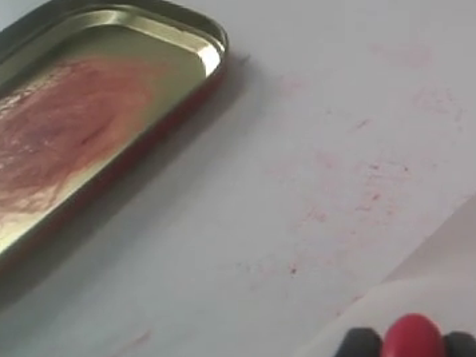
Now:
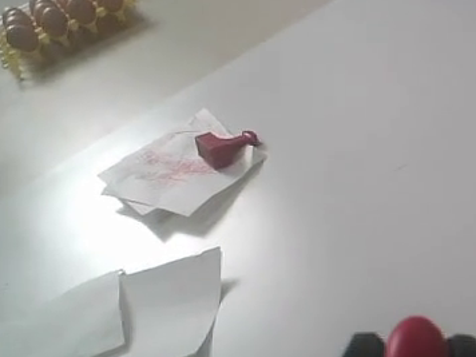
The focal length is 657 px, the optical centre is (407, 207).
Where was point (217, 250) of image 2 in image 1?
out of view
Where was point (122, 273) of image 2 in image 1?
out of view
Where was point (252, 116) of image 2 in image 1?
out of view
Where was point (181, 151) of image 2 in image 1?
out of view
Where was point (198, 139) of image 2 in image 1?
out of view
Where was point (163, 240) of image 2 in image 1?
out of view
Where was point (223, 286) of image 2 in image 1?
out of view
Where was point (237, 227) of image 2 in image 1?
out of view
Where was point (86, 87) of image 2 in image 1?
out of view
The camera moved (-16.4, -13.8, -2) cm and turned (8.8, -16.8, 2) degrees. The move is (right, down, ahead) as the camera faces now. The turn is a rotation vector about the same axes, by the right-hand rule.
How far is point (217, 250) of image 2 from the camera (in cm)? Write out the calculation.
Match in image 1: out of view, so can't triangulate
Depth by eye ≈ 52.7 cm
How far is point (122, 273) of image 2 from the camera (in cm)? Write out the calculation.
Match in image 1: out of view, so can't triangulate
Depth by eye ≈ 54.7 cm
